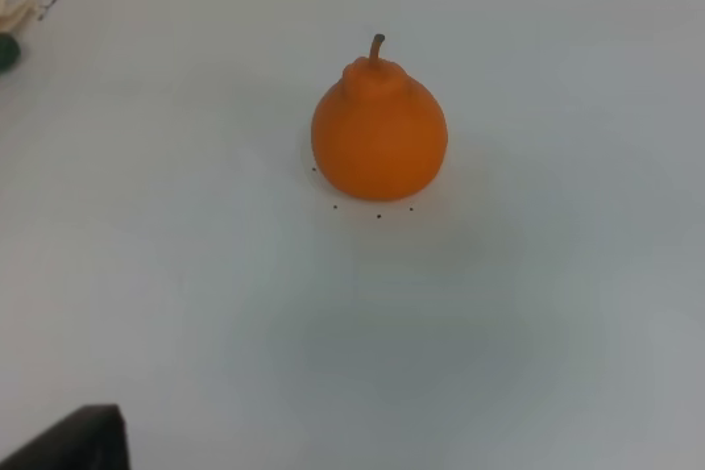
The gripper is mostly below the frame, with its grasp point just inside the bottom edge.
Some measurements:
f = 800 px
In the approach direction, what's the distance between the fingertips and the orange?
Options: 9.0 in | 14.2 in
14.2 in
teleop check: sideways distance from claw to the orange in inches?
Left 0.2 in
